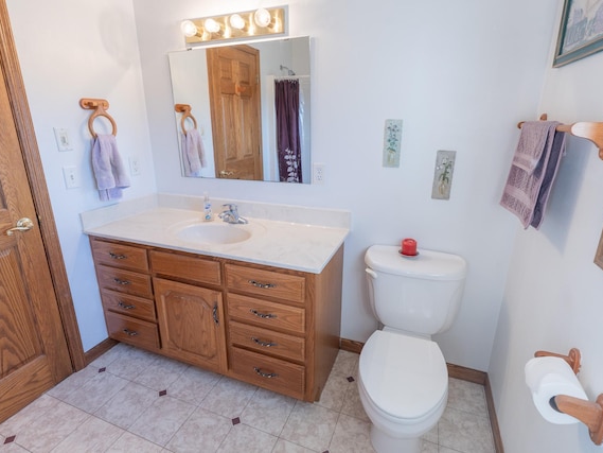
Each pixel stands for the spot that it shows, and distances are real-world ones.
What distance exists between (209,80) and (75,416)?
1893 millimetres

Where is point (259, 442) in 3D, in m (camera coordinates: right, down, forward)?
(-0.19, 0.98, 1.48)

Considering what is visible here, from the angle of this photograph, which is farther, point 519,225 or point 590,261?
point 519,225

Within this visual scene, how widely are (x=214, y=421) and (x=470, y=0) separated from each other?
87.1 inches

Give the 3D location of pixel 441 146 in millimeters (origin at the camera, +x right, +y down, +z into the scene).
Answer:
(666, -378, 1539)

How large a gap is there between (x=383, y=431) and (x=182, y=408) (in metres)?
1.02

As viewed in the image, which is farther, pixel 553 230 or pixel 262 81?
pixel 262 81

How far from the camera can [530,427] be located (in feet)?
3.67

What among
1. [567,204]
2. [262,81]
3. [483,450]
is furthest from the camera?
[262,81]

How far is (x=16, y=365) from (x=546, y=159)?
8.01 ft

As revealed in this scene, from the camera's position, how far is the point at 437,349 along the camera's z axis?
1.47 metres

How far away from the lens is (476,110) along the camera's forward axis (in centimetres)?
145

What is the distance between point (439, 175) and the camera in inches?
62.0

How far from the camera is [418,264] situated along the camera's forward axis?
153 cm

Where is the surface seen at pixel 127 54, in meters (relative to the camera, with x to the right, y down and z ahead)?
(-1.04, -1.03, 1.96)

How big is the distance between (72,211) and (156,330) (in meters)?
0.79

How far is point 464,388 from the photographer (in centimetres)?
178

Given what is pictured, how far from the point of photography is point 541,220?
1.09 metres

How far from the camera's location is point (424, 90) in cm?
150

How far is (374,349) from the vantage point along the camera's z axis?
4.78 feet

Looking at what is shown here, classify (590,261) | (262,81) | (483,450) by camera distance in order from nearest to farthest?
(590,261) → (483,450) → (262,81)

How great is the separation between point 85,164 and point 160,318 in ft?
3.09

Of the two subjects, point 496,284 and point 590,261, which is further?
point 496,284
